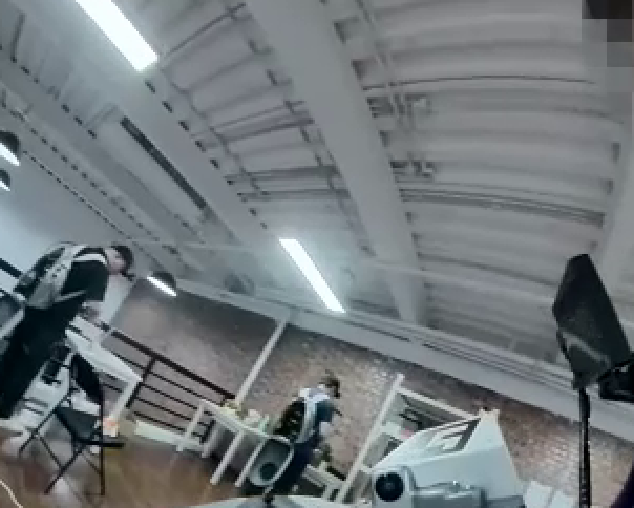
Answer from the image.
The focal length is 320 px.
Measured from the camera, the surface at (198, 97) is 264 centimetres away.
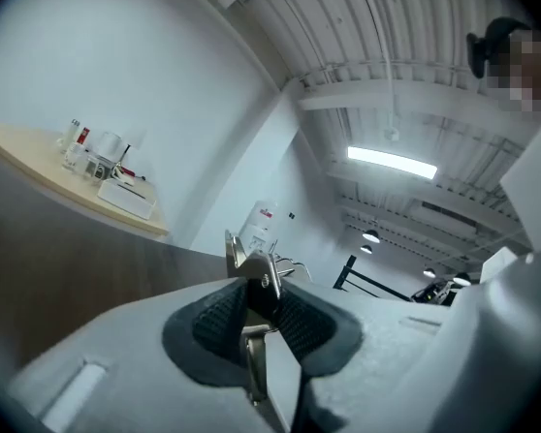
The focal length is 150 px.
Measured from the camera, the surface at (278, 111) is 152 centimetres away.
